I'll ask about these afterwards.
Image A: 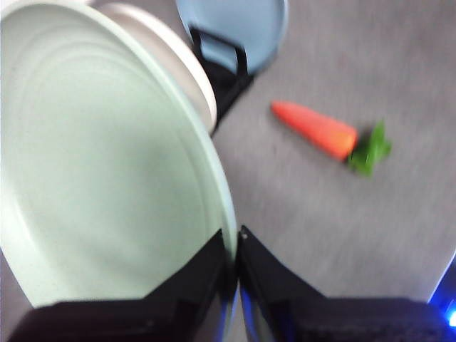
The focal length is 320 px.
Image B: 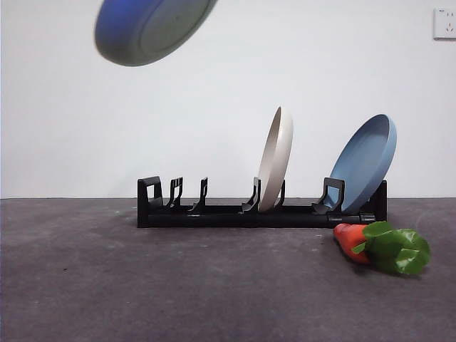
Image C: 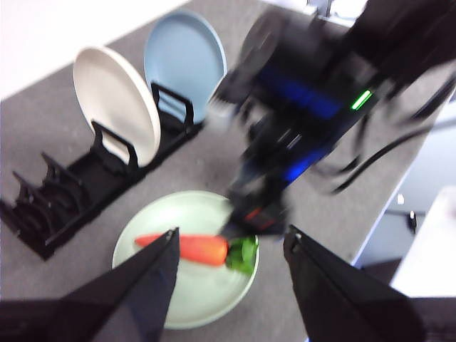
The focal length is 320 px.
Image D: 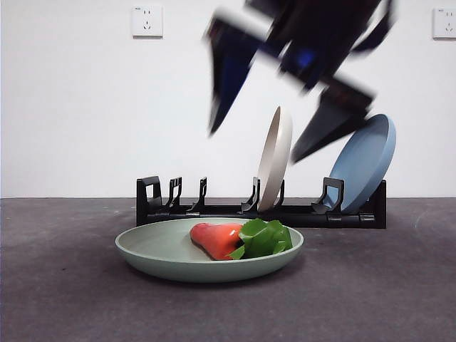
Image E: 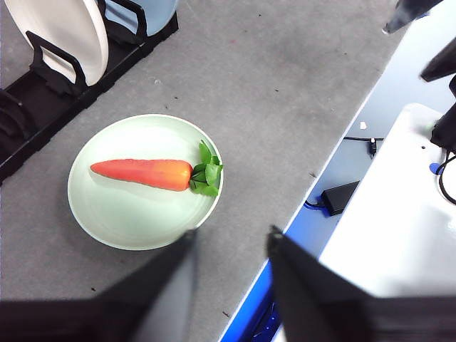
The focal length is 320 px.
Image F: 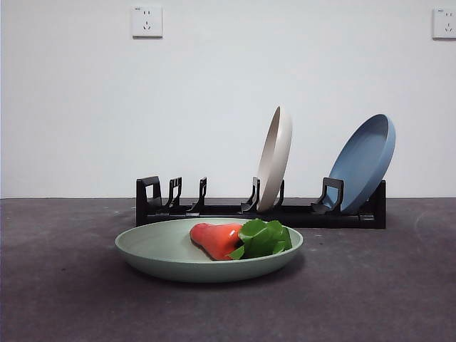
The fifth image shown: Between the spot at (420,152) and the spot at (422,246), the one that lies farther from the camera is the spot at (420,152).
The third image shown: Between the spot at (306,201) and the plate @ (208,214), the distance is 16.2 cm.
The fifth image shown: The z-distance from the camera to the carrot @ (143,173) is 42.3 cm.
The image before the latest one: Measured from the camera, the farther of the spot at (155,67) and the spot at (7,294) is the spot at (155,67).
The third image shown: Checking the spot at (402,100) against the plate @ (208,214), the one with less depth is the plate @ (208,214).
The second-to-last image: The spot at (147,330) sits 7.6 cm from the camera.
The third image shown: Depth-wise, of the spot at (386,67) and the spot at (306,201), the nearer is the spot at (386,67).
